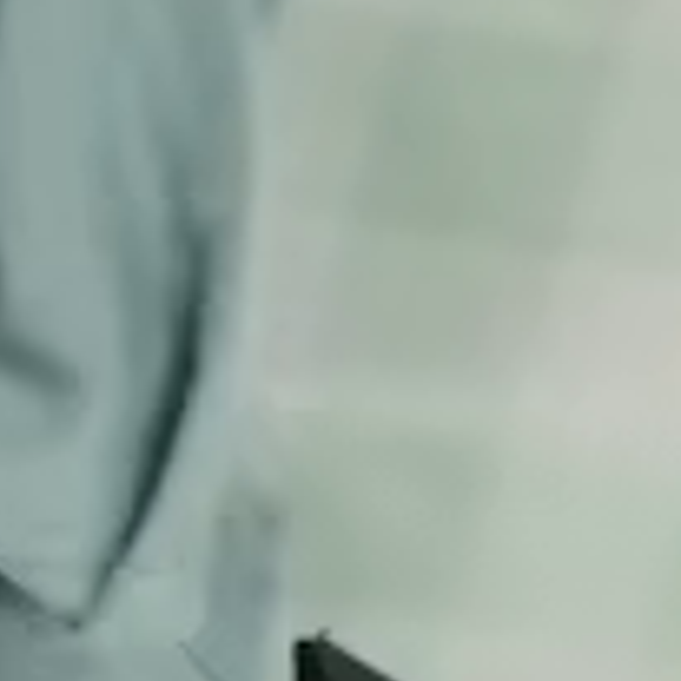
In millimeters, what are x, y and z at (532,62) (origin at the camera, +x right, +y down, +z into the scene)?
(35, -52, 295)

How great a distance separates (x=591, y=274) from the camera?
0.305 metres

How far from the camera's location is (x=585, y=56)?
29.5 centimetres

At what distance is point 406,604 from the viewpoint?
1.034ft

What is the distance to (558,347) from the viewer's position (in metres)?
0.307

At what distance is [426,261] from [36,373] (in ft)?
0.258

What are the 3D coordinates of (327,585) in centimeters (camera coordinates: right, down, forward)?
(-0.3, 5.0, 31.3)

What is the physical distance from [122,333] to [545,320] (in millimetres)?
83

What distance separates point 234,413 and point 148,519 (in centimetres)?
2.8

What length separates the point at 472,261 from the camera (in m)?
0.302

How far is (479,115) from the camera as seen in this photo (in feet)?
0.970

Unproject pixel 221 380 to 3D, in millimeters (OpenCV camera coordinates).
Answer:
(-23, 8, 296)

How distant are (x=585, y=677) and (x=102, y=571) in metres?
0.101

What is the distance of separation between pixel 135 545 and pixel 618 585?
97mm

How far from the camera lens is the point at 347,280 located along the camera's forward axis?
0.301 meters

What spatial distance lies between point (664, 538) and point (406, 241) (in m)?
0.080

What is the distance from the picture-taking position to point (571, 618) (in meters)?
0.318

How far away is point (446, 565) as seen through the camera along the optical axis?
314 mm
